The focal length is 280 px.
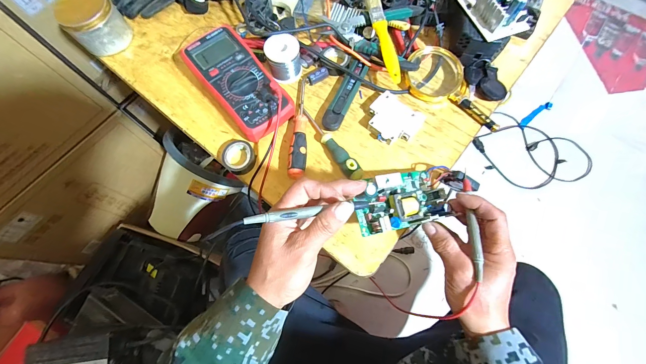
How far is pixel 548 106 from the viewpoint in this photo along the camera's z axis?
1035 mm

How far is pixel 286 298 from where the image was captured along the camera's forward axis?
0.261 meters

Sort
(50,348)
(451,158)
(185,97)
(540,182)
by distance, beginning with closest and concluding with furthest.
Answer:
(451,158) < (185,97) < (50,348) < (540,182)

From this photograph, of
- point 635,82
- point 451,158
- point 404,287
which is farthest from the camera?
point 635,82

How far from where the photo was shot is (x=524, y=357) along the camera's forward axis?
0.272 meters

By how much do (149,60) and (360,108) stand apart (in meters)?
0.373

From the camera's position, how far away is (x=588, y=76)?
1.048 metres

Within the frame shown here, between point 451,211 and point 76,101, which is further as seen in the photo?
point 76,101

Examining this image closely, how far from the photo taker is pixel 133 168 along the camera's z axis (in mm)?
721

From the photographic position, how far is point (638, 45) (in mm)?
1109

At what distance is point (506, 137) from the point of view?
103.5 centimetres

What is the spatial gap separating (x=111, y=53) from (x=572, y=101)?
1446mm

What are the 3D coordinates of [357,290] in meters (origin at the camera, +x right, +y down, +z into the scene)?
(0.105, 0.336, 0.855)

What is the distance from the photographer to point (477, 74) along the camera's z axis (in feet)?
1.456

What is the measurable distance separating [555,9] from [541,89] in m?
0.742

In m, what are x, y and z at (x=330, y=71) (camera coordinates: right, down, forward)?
(0.012, -0.179, 0.450)

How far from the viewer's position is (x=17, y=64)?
1.401 feet

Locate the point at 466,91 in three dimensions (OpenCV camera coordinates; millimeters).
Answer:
(230, -145, 444)

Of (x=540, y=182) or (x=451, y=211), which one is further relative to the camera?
(x=540, y=182)

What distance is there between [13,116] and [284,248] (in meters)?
0.543

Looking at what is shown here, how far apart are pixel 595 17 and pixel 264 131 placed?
159.3 cm

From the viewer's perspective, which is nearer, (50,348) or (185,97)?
(185,97)

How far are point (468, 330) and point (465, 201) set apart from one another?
0.139 m
